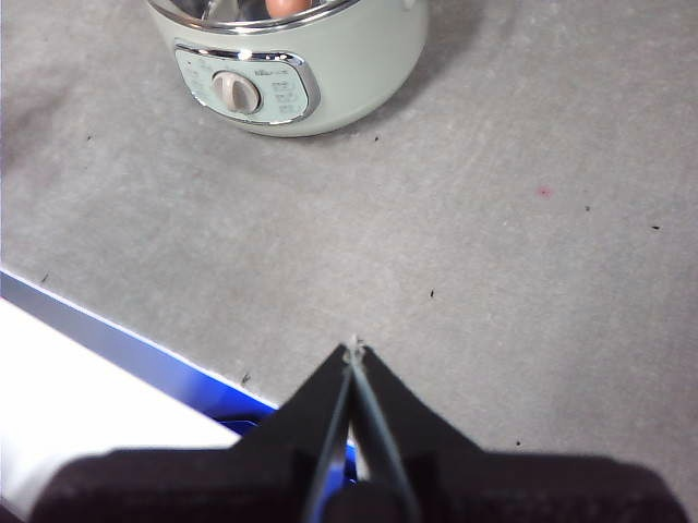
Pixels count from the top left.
what is distance of point (486, 75) to the camera
Answer in mm. Tell me briefly.
Answer:
The camera is 477 millimetres from point (486, 75).
How far does point (319, 375) sit from point (517, 40)? Answer in mm. Tell me briefly.
Answer:
Close to 484 millimetres.
So how far away from us is point (356, 119) in this picture? Answer in mm. Tell me briefly.
Answer:
Roughly 452 millimetres from the viewpoint.
Camera-to-point (88, 190) range? Answer in mm. Tell me briefly.
Answer:
477 millimetres, roughly.
What depth would a depth sensor at the camera report for point (517, 40)? Answer in mm. Tell me briefly.
Answer:
Looks like 490 millimetres.
how much further back is point (83, 157) compared to point (319, 375)
Answer in mm. Tell me briefly.
Answer:
388 millimetres more distance.
Measure how far point (88, 190) and point (356, 119) are from each other. Answer in mm. Tell me briefly.
Answer:
Estimated: 266 millimetres.
Point (575, 20) is how far from the camera? Answer in mm. Tell me briefly.
Answer:
It's about 492 millimetres away.
